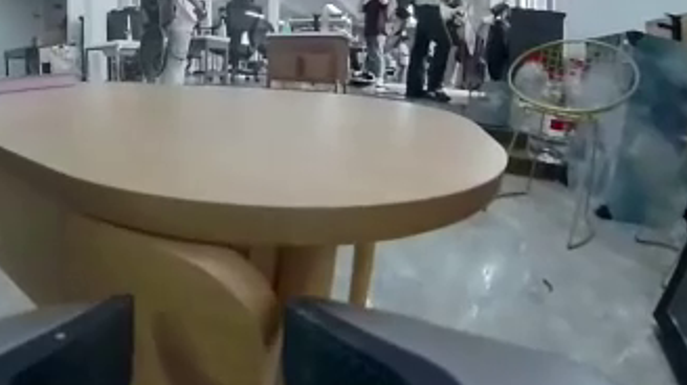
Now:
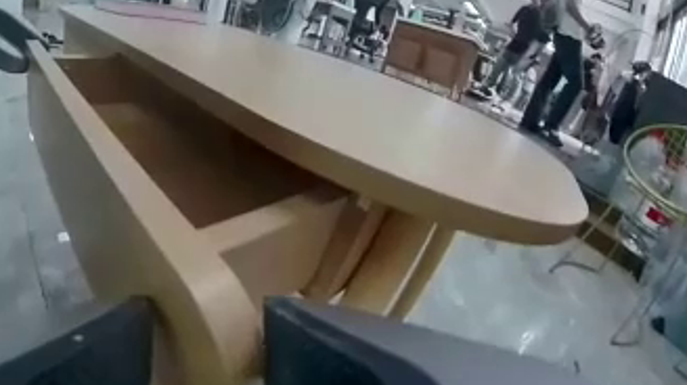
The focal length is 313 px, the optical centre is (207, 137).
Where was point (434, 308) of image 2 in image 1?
[389, 290]
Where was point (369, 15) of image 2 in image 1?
[244, 40]
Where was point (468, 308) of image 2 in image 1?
[421, 278]
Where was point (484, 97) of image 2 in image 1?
[367, 81]
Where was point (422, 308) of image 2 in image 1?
[377, 294]
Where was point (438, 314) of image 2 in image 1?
[396, 295]
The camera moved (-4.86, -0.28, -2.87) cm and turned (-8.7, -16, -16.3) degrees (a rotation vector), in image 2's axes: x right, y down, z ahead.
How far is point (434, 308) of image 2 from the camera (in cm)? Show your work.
Same point in image 1: (389, 290)
Lens distortion: too large to triangulate
Depth: about 62.0 cm
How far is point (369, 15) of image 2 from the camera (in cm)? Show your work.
Same point in image 1: (244, 40)
Lens distortion: too large to triangulate
Depth: about 338.2 cm
